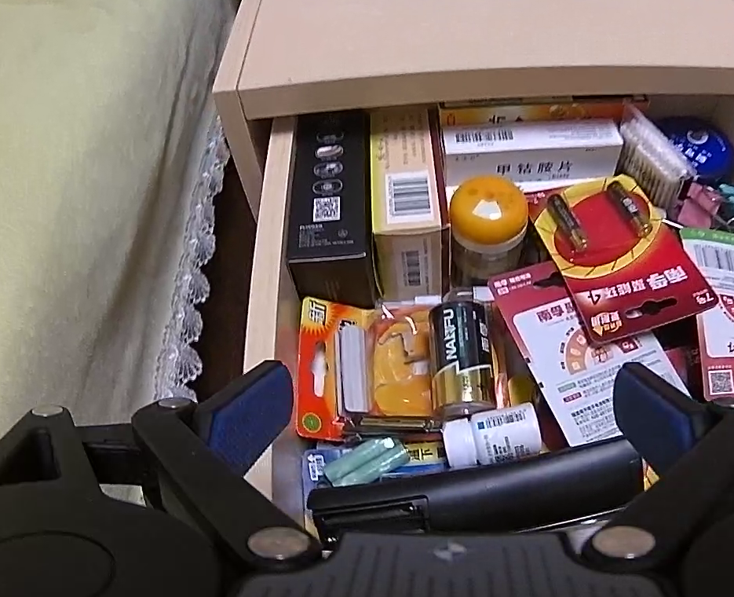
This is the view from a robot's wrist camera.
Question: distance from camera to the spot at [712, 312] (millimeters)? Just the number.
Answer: 277

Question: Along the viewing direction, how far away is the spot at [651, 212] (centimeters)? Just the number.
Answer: 32.1

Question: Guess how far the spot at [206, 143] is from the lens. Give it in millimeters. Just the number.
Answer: 723

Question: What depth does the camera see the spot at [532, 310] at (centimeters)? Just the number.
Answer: 29.2

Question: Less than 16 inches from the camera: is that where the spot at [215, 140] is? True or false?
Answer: False.

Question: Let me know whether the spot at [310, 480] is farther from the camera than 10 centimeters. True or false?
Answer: True.

